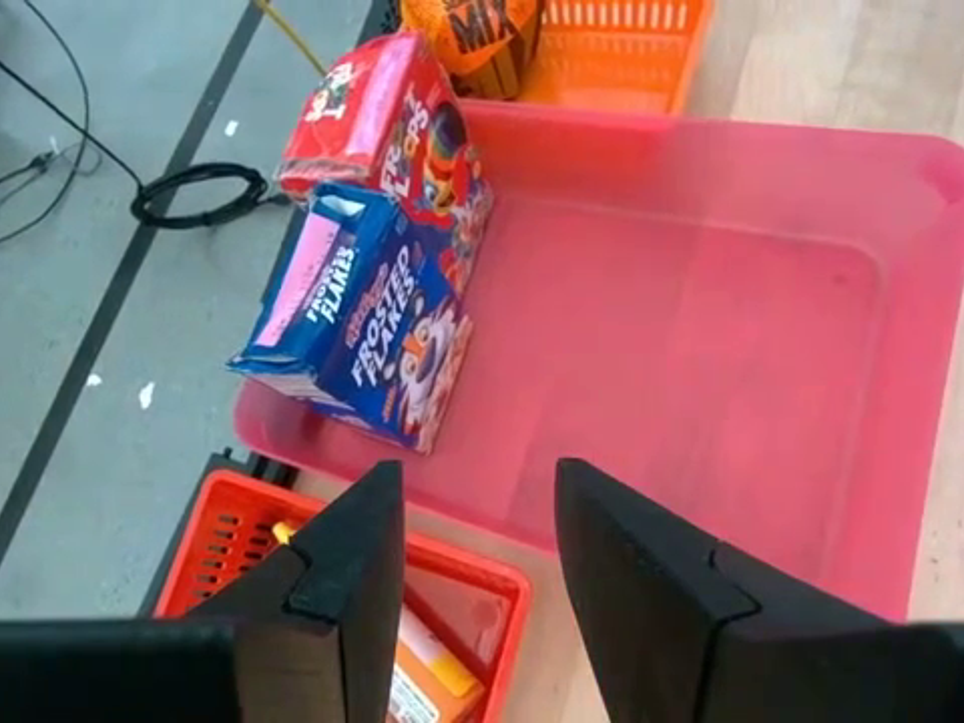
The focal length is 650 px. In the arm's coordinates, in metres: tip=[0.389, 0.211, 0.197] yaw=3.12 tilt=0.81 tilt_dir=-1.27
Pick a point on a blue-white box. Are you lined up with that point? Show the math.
Blue-white box: at (368, 330)
Where the gripper would land, going straight down: (583, 582)
Gap right in the picture: about -0.059 m
Gap up in the picture: about 0.081 m
Picture right, in the arm's axes = (cos(yaw), sin(yaw)) = (cos(3.12), sin(3.12)) = (-1.000, 0.022)
Picture up, in the arm's axes = (-sin(yaw), cos(yaw)) = (-0.022, -1.000)
Move = gap right * picture right + gap up * picture up = -0.059 * (-1.000, 0.022) + 0.081 * (-0.022, -1.000) = (0.057, -0.082) m
New position = tip + move = (0.389, 0.211) + (0.057, -0.082) = (0.446, 0.129) m
Distance to move = sqrt(0.057^2 + (-0.082)^2) = 0.100 m
Lined up (within 0.02 m)? 0.100 >= 0.02, so no
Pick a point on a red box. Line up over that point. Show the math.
Red box: at (392, 131)
Where the gripper would land, going straight down: (583, 582)
Gap right in the picture: about -0.044 m
Gap up in the picture: about 0.154 m
Picture right, in the arm's axes = (cos(yaw), sin(yaw)) = (cos(3.12), sin(3.12)) = (-1.000, 0.022)
Picture up, in the arm's axes = (-sin(yaw), cos(yaw)) = (-0.022, -1.000)
Move = gap right * picture right + gap up * picture up = -0.044 * (-1.000, 0.022) + 0.154 * (-0.022, -1.000) = (0.041, -0.155) m
New position = tip + move = (0.389, 0.211) + (0.041, -0.155) = (0.430, 0.056) m
Distance to move = sqrt(0.041^2 + (-0.155)^2) = 0.160 m
Lined up already (within 0.02 m)? 0.160 >= 0.02, so no
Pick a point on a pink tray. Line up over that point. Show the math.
Pink tray: at (892, 221)
Where the gripper would land, going straight down: (583, 582)
Gap right in the picture: about 0.141 m
Gap up in the picture: about 0.134 m
Picture right, in the arm's axes = (cos(yaw), sin(yaw)) = (cos(3.12), sin(3.12)) = (-1.000, 0.022)
Picture up, in the arm's axes = (-sin(yaw), cos(yaw)) = (-0.022, -1.000)
Move = gap right * picture right + gap up * picture up = 0.141 * (-1.000, 0.022) + 0.134 * (-0.022, -1.000) = (-0.144, -0.131) m
New position = tip + move = (0.389, 0.211) + (-0.144, -0.131) = (0.245, 0.080) m
Distance to move = sqrt((-0.144)^2 + (-0.131)^2) = 0.195 m
Lined up already (within 0.02 m)? 0.195 >= 0.02, so no
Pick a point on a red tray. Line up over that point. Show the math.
Red tray: at (239, 543)
Where the gripper would land, going straight down: (583, 582)
Gap right in the picture: about -0.155 m
Gap up in the picture: about 0.020 m
Picture right, in the arm's axes = (cos(yaw), sin(yaw)) = (cos(3.12), sin(3.12)) = (-1.000, 0.022)
Picture up, in the arm's axes = (-sin(yaw), cos(yaw)) = (-0.022, -1.000)
Move = gap right * picture right + gap up * picture up = -0.155 * (-1.000, 0.022) + 0.020 * (-0.022, -1.000) = (0.155, -0.023) m
New position = tip + move = (0.389, 0.211) + (0.155, -0.023) = (0.544, 0.188) m
Distance to move = sqrt(0.155^2 + (-0.023)^2) = 0.157 m
Lined up already (within 0.02 m)? 0.157 >= 0.02, so no
